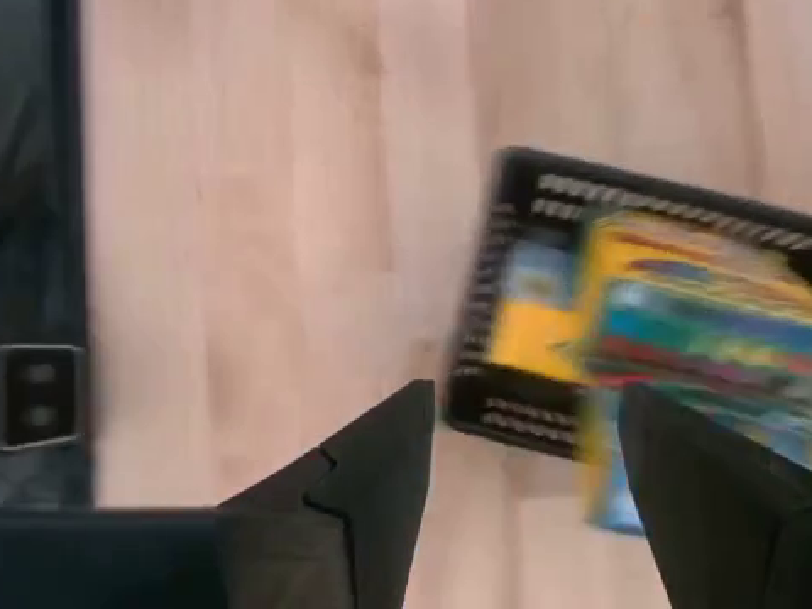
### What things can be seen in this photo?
There is a black basket or tray with slots, colorful yellow and blue packaging, a dark object along the left edge, and two dark gripper fingers.

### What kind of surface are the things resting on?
They are on a light wooden surface with a visible grain.

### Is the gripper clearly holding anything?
No, nothing clearly in its grip

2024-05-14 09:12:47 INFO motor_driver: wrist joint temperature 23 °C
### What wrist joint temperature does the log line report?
23 °C

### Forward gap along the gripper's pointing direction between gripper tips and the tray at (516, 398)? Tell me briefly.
Roughly 7.9 cm.

